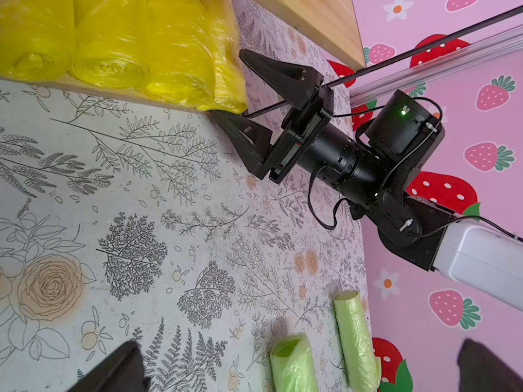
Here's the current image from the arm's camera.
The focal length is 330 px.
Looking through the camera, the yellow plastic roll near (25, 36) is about 7.1 inches away.
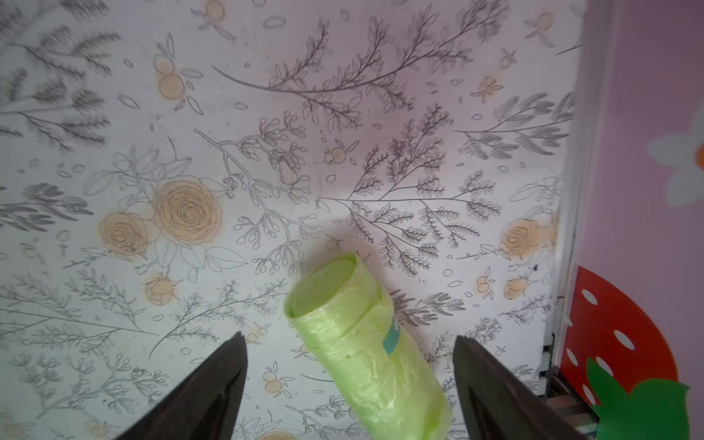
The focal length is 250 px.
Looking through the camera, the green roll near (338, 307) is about 5.5 inches away.
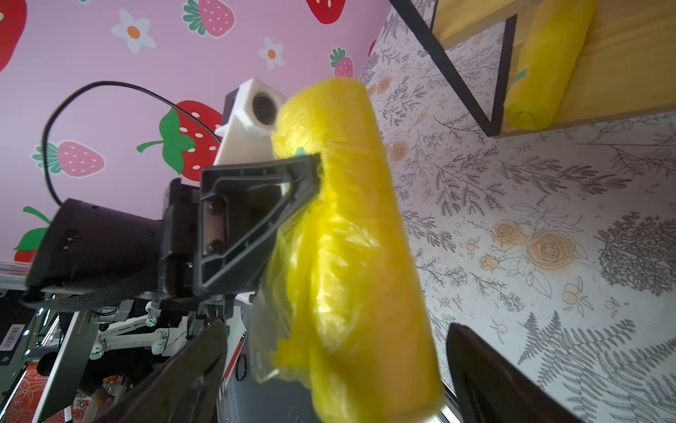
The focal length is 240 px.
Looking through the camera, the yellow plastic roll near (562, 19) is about 9.8 inches away.
